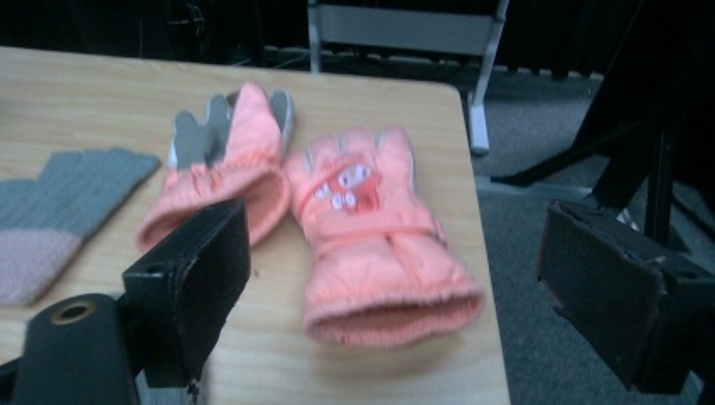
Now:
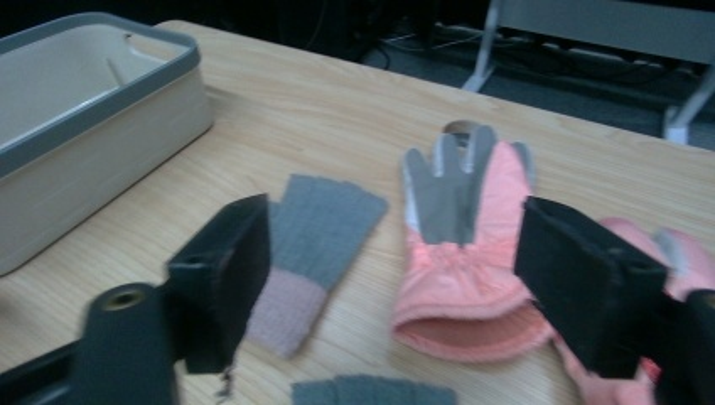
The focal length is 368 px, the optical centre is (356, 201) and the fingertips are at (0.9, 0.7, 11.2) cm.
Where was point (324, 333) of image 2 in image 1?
[78, 275]
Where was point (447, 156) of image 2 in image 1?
[214, 109]
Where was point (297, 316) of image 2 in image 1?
[38, 262]
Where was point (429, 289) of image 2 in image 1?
[167, 199]
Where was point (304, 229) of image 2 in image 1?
[60, 193]
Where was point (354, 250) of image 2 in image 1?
[118, 200]
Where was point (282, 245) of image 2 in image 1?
[31, 209]
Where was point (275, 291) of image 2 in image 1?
[14, 246]
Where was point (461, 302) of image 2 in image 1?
[191, 199]
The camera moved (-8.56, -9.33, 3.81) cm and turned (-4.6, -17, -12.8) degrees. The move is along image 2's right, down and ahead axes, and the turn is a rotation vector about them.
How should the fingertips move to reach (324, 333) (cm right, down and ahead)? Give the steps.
Same point in image 1: (78, 275)
Lens distortion: small
Without the rotation = (78, 275) rotated by (4.6, 17, 12.8) degrees = (218, 194)
Parallax in y = 194 - 333 = -139 px
Pixels from centre = 194 - 201 = -7 px
Depth = (focal length * move down - pixels from centre * move ahead) / parallax = (368 * (-9.33) - (-7) * 3.81) / (-139) = (-3433.44 - (-26.67)) / (-139) = -3406.77 / (-139) = 24.5 cm
Right of the camera = (x - centre x) * depth / focal length = (324 - 356) * 24.5 / 368 = -2.1 cm
Down from the camera = (y - centre y) * depth / focal length = (333 - 201) * 24.5 / 368 = 8.8 cm
From the fingertips = (right, down, depth) - fingertips = (-2.1, 8.8, 24.5) - (0.9, 0.7, 11.2) = (-3.0, 8.1, 13.3) cm
Is that point where the fingertips would close? no
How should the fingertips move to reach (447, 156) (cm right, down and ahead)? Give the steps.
Same point in image 1: (214, 109)
Lens distortion: small
Without the rotation = (214, 109) rotated by (4.6, 17, 12.8) degrees = (353, 67)
Parallax in x = 353 - 447 = -94 px
Pixels from centre = 353 - 356 = -3 px
Depth = (focal length * move right - pixels from centre * move ahead) / parallax = (368 * (-8.56) - (-3) * 3.81) / (-94) = (-3150.08 - (-11.43)) / (-94) = -3138.65 / (-94) = 33.4 cm
Right of the camera = (x - centre x) * depth / focal length = (447 - 356) * 33.4 / 368 = 8.3 cm
Down from the camera = (y - centre y) * depth / focal length = (156 - 201) * 33.4 / 368 = -4.1 cm
From the fingertips = (right, down, depth) - fingertips = (8.3, -4.1, 33.4) - (0.9, 0.7, 11.2) = (7.4, -4.8, 22.2) cm
Is that point where the fingertips would close? no
